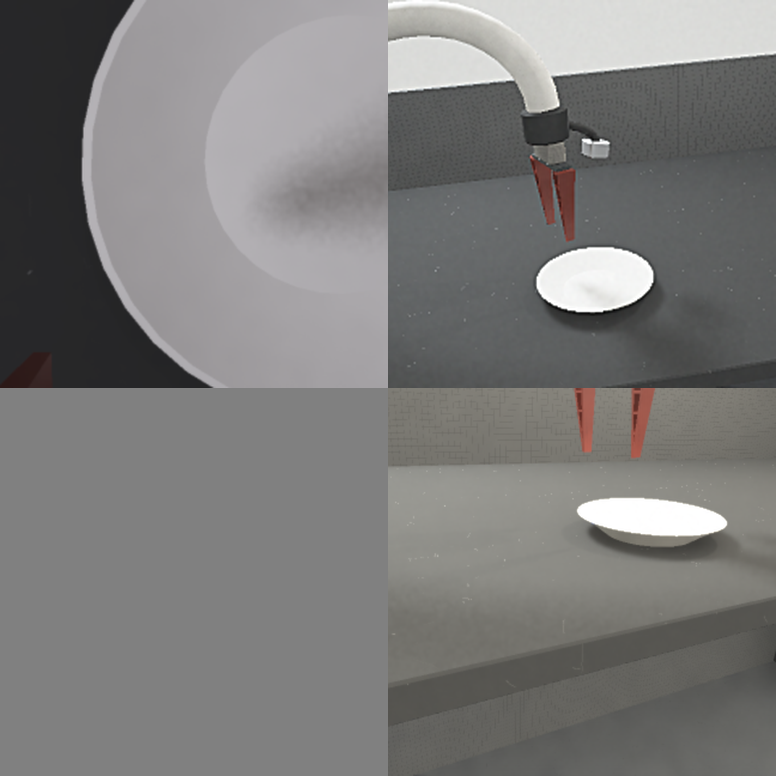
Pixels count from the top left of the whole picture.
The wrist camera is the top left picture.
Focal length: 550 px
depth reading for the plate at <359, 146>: 8 inches
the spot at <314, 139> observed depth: 8 inches
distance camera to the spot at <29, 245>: 9 inches
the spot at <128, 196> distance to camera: 8 inches
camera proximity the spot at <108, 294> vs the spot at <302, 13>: The spot at <302, 13>
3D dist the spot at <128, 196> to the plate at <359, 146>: 3 inches
